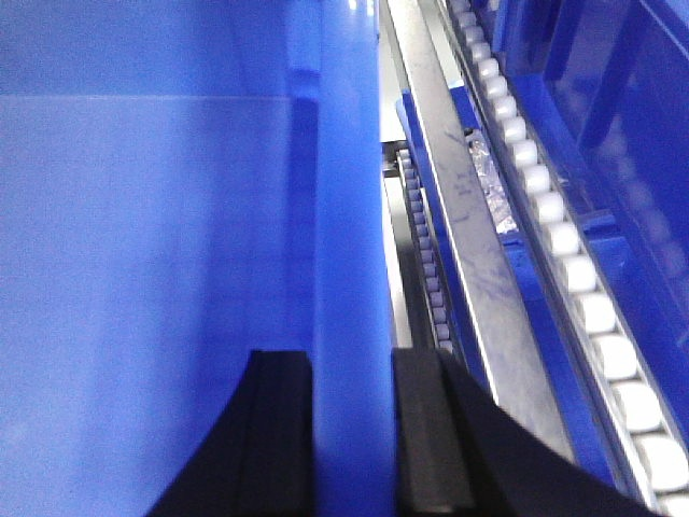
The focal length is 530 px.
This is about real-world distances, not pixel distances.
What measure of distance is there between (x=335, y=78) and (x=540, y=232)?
32.7 centimetres

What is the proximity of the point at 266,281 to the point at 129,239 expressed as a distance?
0.076 metres

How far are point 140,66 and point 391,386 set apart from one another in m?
0.268

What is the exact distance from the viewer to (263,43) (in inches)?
11.49

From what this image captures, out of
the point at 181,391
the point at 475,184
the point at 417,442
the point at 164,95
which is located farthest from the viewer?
the point at 475,184

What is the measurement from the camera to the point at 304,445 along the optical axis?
82 mm

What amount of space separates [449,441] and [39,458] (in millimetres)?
233

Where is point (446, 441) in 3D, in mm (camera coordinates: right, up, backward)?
(16, -32, -85)

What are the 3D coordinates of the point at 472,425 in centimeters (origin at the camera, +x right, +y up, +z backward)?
(2.0, -2.8, -8.2)

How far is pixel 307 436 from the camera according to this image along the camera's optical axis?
86 millimetres

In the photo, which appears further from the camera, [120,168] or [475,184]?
[475,184]

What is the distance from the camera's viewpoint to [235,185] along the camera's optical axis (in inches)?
11.70

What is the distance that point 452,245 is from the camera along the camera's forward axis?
0.399m

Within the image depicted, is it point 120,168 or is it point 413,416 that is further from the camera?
point 120,168

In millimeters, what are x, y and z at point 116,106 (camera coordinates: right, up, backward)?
(-132, 80, -312)

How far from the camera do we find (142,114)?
30.9 cm

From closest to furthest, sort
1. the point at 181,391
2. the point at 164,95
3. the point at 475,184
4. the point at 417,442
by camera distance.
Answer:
the point at 417,442 < the point at 181,391 < the point at 164,95 < the point at 475,184

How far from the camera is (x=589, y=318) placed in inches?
15.04

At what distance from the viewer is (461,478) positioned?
0.078m

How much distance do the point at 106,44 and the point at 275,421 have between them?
0.275 meters

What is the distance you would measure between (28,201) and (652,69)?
388 millimetres

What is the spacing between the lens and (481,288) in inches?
14.57

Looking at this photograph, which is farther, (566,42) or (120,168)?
(566,42)
